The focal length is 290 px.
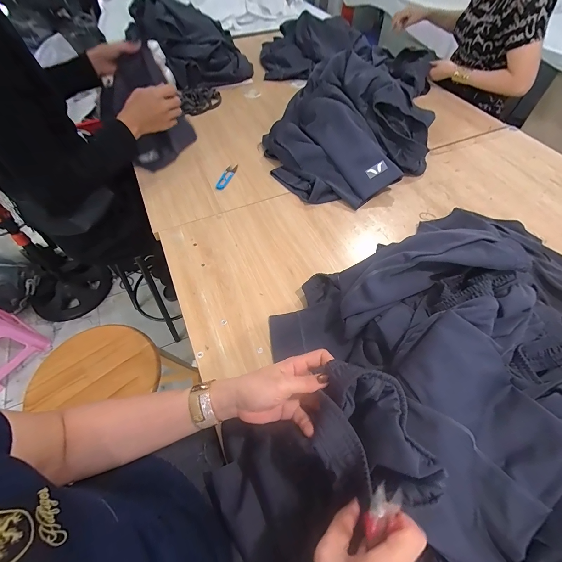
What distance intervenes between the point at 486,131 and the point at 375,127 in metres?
0.47

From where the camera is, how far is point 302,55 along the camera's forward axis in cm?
117.1

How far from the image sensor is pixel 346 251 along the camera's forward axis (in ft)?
2.24

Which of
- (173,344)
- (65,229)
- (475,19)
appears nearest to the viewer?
(65,229)

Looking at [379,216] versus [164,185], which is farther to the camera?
[164,185]

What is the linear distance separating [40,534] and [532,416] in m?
0.47

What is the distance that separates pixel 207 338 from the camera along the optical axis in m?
0.55

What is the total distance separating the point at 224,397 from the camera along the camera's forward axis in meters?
0.33

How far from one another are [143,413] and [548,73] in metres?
2.26

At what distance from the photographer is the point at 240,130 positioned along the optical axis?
3.119 feet

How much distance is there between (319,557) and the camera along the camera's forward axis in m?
0.25

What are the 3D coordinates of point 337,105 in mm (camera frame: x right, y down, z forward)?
(149, -460, 761)

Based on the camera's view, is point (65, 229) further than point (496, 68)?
No

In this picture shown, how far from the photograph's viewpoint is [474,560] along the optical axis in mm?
300

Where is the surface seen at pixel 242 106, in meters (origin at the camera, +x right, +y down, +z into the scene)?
(-0.140, -0.639, 1.060)

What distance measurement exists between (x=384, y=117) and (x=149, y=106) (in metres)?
0.59

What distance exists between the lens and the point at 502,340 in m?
0.42

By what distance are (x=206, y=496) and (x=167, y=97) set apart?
81.9cm

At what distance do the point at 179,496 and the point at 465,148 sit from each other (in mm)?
1111

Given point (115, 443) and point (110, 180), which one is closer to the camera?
point (115, 443)

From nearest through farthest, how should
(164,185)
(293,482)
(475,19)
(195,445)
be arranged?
(293,482), (195,445), (164,185), (475,19)

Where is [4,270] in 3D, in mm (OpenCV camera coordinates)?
(-1239, -48, 1300)

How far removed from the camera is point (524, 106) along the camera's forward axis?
1626mm
